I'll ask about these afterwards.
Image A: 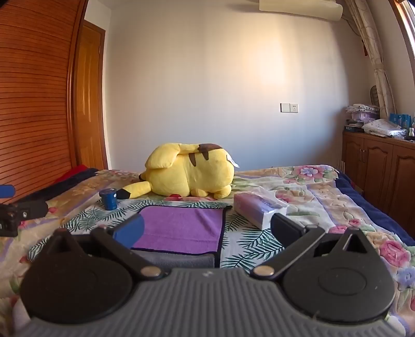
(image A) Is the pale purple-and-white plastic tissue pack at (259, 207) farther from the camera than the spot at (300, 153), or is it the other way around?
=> The spot at (300, 153)
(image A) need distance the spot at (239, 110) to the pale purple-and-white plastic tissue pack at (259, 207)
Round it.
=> 4 ft
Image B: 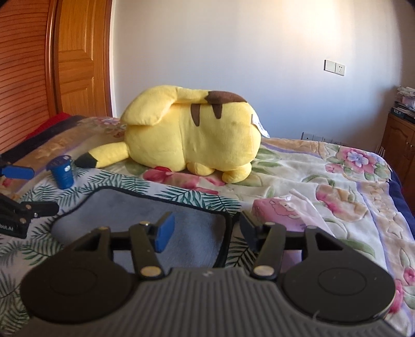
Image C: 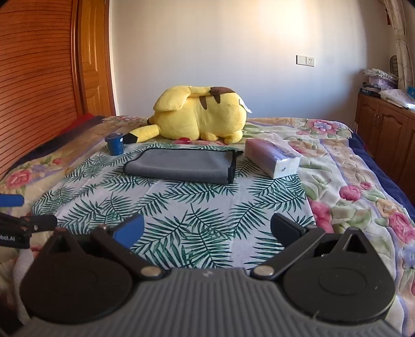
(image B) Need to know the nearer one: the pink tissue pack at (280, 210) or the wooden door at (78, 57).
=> The pink tissue pack
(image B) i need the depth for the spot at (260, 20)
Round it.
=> 3 ft
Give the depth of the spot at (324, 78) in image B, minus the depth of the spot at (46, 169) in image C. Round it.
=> 2 ft
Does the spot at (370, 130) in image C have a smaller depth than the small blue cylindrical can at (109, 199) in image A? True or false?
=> False
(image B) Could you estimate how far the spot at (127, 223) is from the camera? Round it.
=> 1 ft
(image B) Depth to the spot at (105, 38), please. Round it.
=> 4 ft
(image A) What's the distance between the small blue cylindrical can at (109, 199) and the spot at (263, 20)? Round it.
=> 7 ft
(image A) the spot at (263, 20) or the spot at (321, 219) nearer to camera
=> The spot at (321, 219)
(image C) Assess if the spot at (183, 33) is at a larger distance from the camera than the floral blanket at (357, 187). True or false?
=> True
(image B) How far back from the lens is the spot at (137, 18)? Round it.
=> 4 ft
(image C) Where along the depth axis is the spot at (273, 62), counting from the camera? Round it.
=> 5 ft
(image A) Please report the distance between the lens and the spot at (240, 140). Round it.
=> 6 ft
